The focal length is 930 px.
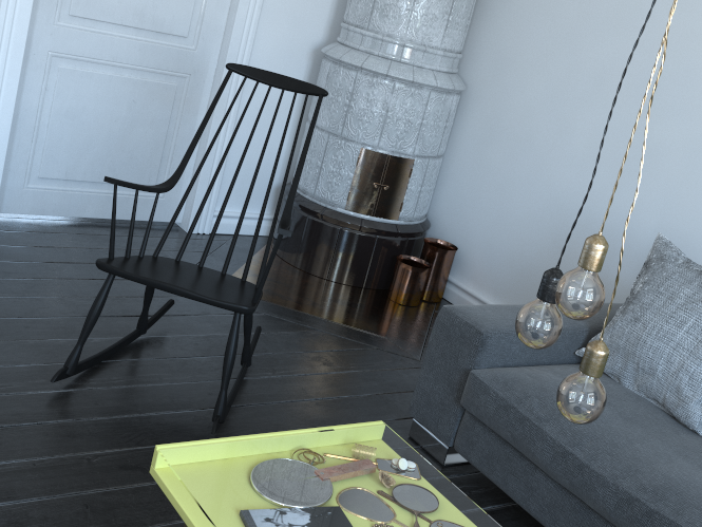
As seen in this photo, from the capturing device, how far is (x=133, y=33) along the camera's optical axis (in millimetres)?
4167

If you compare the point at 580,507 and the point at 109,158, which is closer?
the point at 580,507

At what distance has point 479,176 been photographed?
452 centimetres

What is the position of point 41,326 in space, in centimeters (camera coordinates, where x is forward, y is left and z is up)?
(326, 106, -21)

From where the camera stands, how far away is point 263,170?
4.77 metres

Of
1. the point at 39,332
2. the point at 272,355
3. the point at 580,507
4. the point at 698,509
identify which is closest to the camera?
the point at 698,509

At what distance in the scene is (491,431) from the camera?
2.85 meters

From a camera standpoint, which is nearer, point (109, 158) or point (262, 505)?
point (109, 158)

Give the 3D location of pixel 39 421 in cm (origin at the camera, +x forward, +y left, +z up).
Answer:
(269, 88, -44)

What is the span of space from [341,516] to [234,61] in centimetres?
798

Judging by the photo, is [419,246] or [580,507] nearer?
[580,507]

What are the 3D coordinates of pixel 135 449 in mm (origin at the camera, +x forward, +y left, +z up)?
(2683, 605, -519)

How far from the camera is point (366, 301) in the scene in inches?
171

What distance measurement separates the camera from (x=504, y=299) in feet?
14.4

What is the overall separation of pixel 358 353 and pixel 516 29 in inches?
69.2

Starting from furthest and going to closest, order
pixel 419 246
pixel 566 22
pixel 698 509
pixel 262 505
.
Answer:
1. pixel 262 505
2. pixel 419 246
3. pixel 566 22
4. pixel 698 509

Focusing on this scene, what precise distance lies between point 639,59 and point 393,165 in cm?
121

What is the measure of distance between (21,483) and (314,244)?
7.40ft

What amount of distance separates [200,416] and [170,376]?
262 mm

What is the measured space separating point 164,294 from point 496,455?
5.30ft

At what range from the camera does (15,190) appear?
13.6 feet

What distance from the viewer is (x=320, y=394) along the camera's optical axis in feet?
10.9

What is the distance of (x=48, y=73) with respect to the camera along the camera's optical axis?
4.03 m
